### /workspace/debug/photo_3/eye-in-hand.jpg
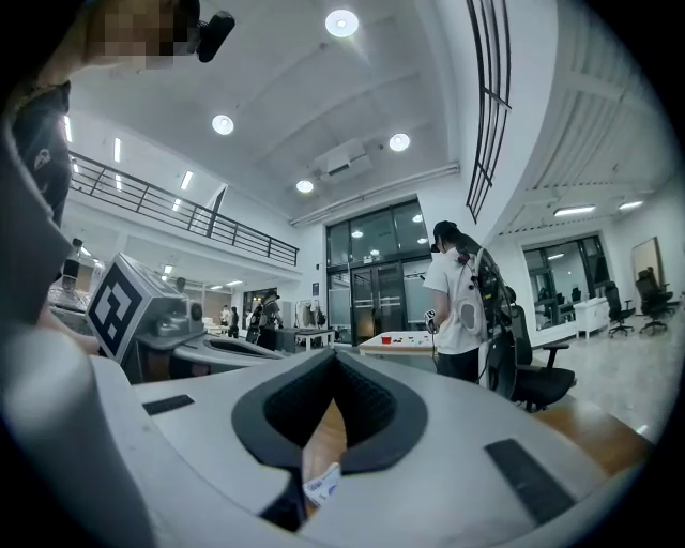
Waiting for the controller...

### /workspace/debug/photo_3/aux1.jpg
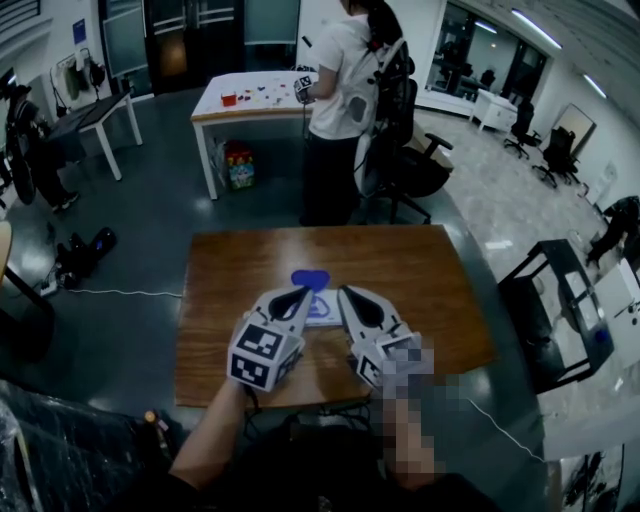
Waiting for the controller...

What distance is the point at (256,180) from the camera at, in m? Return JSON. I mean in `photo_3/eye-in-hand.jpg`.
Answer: {"estimate_m": 4.2}
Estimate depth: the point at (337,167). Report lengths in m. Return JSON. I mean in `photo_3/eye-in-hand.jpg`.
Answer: {"estimate_m": 3.4}
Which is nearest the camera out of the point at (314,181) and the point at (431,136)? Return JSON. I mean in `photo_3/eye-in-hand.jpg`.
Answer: {"estimate": "point at (431,136)"}
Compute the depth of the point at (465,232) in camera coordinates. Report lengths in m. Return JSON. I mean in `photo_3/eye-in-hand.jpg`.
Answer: {"estimate_m": 3.2}
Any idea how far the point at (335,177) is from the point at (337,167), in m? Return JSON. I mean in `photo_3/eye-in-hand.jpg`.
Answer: {"estimate_m": 0.8}
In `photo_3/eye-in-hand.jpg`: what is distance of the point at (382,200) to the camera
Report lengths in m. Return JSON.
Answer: {"estimate_m": 4.3}
